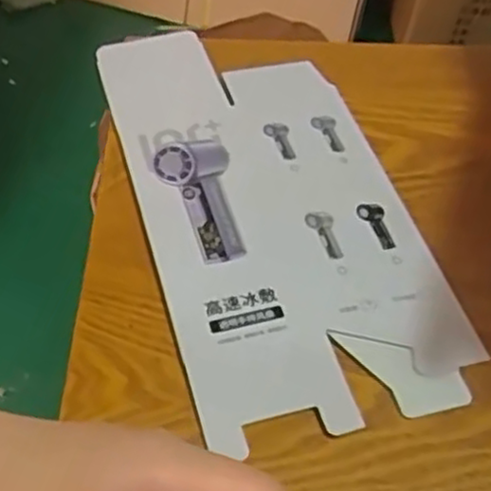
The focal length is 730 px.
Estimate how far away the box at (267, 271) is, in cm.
40.3
